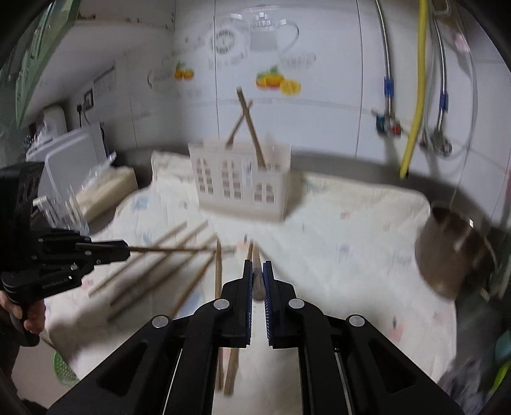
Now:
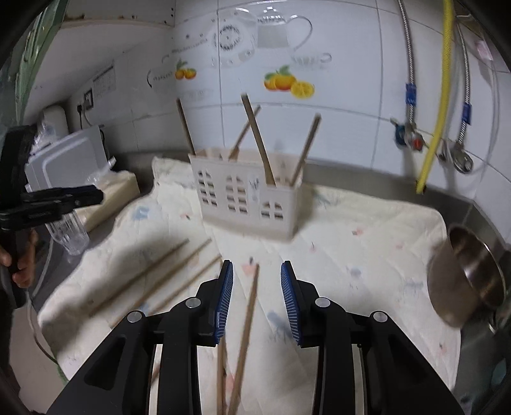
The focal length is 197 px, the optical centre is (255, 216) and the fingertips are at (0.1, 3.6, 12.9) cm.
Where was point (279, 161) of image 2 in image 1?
[270, 150]
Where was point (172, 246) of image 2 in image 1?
[171, 230]
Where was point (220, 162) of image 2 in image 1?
[217, 150]
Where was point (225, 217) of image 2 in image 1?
[221, 203]
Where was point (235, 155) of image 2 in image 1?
[230, 145]
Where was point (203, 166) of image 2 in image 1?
[201, 154]
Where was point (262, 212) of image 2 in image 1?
[255, 195]
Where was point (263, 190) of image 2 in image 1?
[256, 174]
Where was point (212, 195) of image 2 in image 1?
[209, 182]
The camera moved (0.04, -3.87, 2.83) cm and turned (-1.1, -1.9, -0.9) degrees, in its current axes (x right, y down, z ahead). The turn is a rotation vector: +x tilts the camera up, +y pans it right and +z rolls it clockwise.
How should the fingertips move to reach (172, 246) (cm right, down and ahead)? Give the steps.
Same point in image 1: (171, 230)
Lens distortion: too large to triangulate
Depth by eye ≈ 34.0 cm
Right of the camera ≈ -15.3 cm
Down from the camera ≈ 5.6 cm
Offset = (right, down, depth) - fingertips = (-15.3, 5.6, 34.0) - (0.1, 3.6, 12.9) = (-15.4, 2.0, 21.1) cm
Between the fingers? no
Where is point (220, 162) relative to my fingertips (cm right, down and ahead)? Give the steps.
Same point in image 1: (217, 150)
Lens distortion: too large to triangulate
Depth by eye ≈ 29.5 cm
Right of the camera ≈ -5.4 cm
Down from the camera ≈ -8.5 cm
Offset = (right, down, depth) - fingertips = (-5.4, -8.5, 29.5) - (0.1, 3.6, 12.9) = (-5.5, -12.1, 16.6) cm
Between the fingers? no
